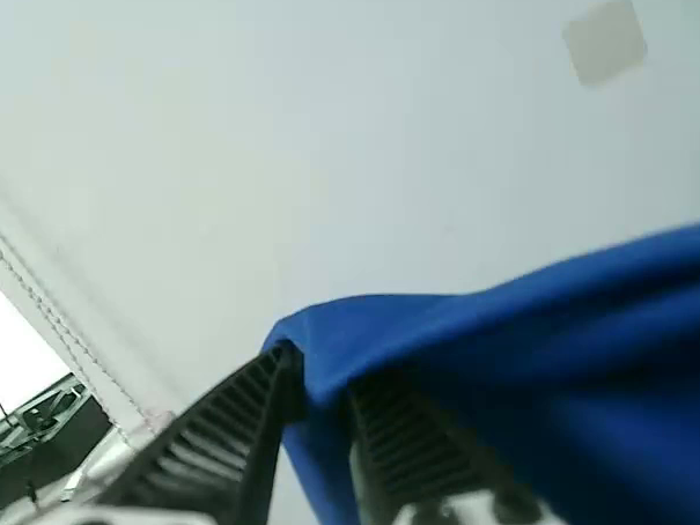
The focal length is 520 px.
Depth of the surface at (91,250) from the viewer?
520 mm.

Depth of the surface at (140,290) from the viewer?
538 mm.

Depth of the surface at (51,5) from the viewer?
453 mm.

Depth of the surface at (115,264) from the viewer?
527 mm.

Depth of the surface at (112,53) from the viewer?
470 mm.

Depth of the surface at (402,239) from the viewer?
545 mm.

